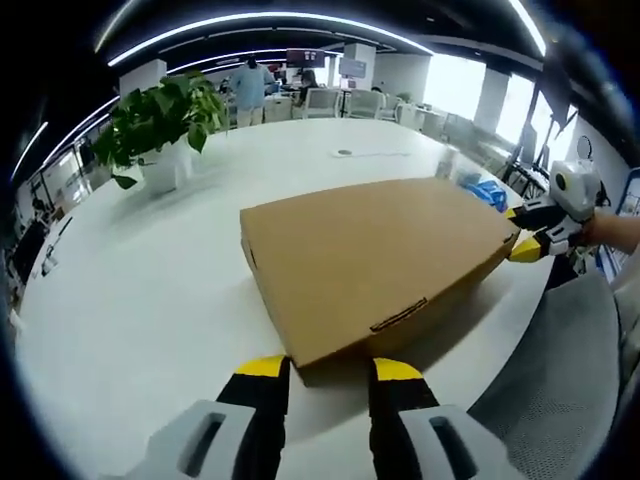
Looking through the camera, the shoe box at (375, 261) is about 13.5 cm away.
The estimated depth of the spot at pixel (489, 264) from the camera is 15.7 cm.
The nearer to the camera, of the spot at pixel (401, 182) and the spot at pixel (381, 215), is the spot at pixel (381, 215).
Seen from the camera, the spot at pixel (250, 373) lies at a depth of 8.2 cm.
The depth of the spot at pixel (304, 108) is 208.5 cm.
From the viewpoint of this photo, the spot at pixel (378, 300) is 11.4 cm away.
